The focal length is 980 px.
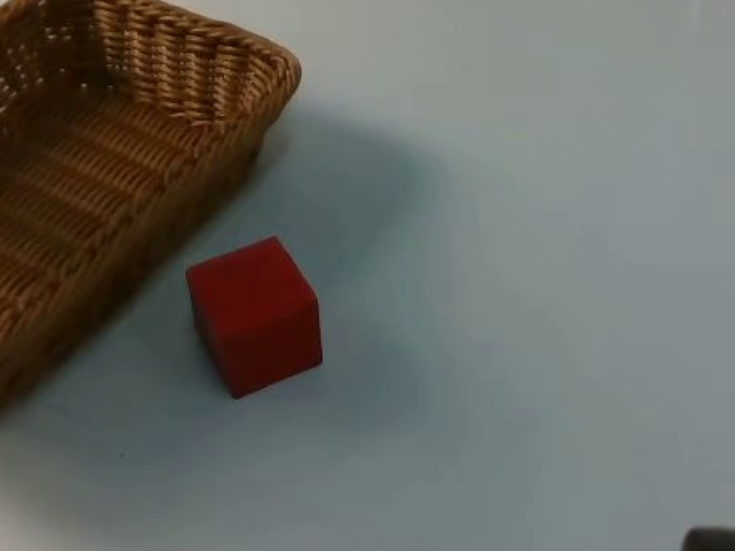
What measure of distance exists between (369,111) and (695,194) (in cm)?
21.3

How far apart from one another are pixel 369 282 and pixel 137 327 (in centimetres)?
12.8

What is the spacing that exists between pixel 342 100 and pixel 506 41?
136 mm

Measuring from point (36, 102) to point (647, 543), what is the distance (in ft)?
1.487

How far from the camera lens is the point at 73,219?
0.574 metres

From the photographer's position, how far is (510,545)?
43.0cm

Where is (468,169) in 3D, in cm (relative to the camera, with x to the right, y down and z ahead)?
(6.3, -6.6, 61.4)

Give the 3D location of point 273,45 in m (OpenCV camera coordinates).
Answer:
(-0.055, -0.134, 0.586)

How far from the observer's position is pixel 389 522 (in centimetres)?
43.8

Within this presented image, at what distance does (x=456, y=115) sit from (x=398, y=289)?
0.539 feet

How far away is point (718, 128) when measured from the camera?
2.113 feet

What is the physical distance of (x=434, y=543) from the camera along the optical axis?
43.1cm

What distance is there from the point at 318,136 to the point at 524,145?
0.132m

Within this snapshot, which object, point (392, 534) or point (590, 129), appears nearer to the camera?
point (392, 534)

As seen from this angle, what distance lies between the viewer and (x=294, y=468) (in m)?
0.458

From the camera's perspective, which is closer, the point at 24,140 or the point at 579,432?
the point at 579,432

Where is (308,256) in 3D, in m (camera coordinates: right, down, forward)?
(-0.033, -0.011, 0.559)

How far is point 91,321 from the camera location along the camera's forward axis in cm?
51.3

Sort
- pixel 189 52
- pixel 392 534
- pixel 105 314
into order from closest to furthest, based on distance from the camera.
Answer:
pixel 392 534, pixel 105 314, pixel 189 52

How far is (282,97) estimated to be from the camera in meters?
0.565

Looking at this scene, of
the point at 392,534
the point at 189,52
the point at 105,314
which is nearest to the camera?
the point at 392,534

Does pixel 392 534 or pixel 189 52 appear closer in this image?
pixel 392 534

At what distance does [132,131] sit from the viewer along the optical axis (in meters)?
0.631
